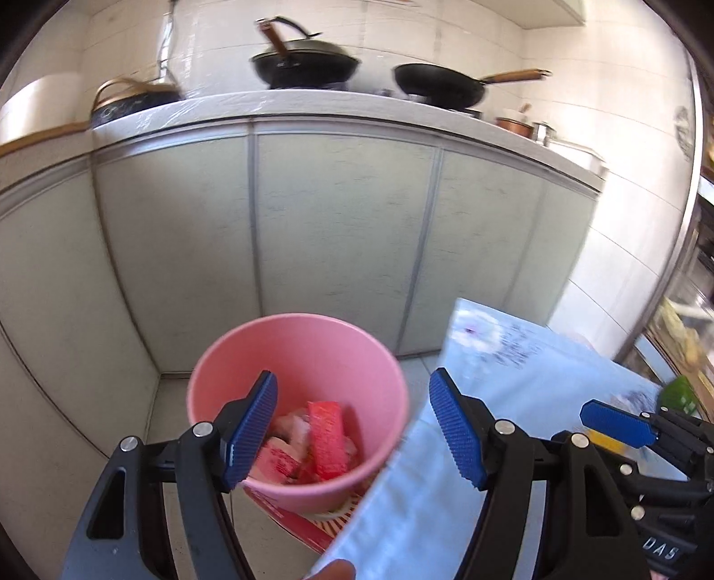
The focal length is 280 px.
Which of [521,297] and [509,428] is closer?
[509,428]

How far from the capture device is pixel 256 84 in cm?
79.8

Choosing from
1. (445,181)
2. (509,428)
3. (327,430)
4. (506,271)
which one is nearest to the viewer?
(509,428)

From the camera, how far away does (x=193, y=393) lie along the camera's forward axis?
0.224 metres

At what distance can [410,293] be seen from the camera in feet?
2.462

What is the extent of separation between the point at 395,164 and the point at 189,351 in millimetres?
722

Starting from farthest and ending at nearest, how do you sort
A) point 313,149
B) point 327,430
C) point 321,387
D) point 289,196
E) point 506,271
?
point 506,271 → point 289,196 → point 313,149 → point 321,387 → point 327,430

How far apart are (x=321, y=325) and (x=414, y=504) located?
9.37 inches

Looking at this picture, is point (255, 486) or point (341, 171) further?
point (341, 171)

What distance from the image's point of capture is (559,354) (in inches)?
12.72

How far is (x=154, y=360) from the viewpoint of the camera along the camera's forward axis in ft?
2.160

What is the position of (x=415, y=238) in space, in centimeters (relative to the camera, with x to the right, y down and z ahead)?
(14.1, -12.6, 65.9)

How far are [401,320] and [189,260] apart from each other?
0.591 meters

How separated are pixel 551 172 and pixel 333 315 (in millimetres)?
782

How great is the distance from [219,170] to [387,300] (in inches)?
20.64

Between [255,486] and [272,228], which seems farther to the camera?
[272,228]

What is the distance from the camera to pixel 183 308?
1.977 ft

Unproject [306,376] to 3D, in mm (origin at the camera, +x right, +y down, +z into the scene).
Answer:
(-74, 125, 384)

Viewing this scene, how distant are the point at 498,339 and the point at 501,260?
51.6cm

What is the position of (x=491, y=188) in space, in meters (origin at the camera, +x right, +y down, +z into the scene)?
(0.346, -0.265, 0.626)

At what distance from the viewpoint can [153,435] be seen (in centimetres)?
54.5

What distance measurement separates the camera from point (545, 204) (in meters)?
0.689

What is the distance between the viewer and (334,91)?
42.2 centimetres
